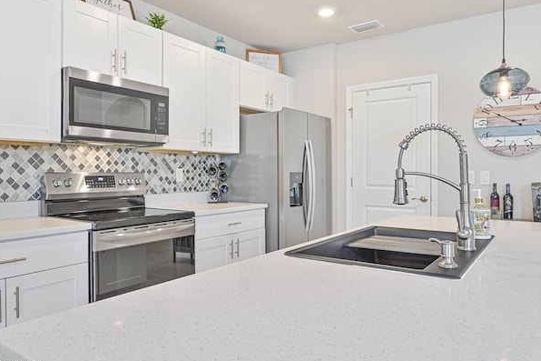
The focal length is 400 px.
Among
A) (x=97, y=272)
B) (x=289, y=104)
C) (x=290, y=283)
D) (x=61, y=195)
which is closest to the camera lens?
(x=290, y=283)

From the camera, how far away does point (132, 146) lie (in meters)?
2.96

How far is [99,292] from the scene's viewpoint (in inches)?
85.7

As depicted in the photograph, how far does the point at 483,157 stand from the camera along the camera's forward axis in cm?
348

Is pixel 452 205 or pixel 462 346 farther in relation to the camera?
pixel 452 205

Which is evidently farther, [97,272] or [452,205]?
[452,205]

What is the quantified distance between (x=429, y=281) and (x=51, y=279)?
179cm

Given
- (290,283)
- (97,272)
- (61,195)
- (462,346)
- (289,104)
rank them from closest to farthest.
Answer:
(462,346) < (290,283) < (97,272) < (61,195) < (289,104)

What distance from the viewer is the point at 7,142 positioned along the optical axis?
2.27 m

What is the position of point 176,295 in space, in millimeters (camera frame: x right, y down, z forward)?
(-222, 273, 938)

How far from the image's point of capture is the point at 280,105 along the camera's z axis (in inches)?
167

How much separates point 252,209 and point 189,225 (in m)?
0.73

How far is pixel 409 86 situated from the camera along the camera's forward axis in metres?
3.82

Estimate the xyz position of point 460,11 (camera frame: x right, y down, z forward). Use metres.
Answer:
(1.62, -1.44, 3.39)

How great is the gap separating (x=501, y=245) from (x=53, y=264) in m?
2.04

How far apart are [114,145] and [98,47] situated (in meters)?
0.70

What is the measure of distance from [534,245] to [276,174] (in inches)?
85.6

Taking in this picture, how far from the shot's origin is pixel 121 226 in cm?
228

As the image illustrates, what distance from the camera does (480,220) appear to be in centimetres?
168

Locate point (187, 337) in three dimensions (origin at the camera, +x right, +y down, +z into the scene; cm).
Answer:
(-14, 27, 69)

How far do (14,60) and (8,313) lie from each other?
1.31 m

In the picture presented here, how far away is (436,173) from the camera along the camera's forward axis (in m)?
3.66

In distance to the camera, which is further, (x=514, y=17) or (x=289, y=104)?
(x=289, y=104)
